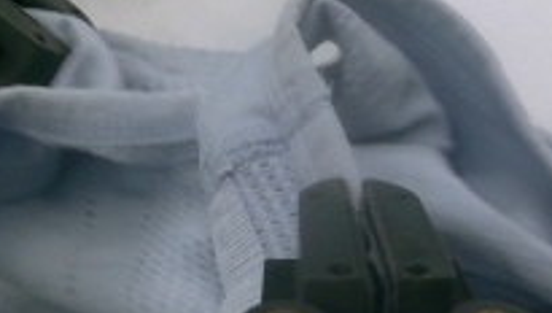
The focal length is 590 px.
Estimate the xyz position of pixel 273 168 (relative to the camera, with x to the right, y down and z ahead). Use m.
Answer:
(0.000, 0.003, 0.130)

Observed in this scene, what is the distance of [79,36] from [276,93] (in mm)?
72

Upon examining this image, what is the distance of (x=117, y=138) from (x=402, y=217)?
0.310 ft

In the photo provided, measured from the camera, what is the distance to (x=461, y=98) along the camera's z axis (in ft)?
0.57

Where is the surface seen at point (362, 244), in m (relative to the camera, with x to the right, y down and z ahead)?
(0.013, 0.013, 0.086)

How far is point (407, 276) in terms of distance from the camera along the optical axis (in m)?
0.07

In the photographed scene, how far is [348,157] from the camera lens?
11.8cm

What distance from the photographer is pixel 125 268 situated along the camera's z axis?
0.508ft

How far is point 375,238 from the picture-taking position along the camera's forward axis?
0.09 meters

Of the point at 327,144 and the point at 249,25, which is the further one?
the point at 249,25

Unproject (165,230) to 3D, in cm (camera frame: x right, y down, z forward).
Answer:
(-3.0, 2.0, 16.1)

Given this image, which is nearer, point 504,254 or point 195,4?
point 504,254

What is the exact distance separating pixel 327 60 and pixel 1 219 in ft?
0.33

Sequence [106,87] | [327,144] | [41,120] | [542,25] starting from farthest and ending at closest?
[542,25] → [106,87] → [41,120] → [327,144]

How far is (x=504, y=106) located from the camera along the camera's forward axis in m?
0.17

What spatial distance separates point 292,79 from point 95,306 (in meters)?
0.08

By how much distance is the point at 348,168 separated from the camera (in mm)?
116

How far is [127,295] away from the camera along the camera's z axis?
0.488 feet

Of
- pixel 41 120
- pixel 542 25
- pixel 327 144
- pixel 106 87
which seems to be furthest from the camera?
pixel 542 25

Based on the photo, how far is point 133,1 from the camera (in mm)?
324

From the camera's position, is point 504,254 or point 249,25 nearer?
point 504,254

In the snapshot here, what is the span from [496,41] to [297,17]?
0.13 meters

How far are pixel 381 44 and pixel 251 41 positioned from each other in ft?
0.39
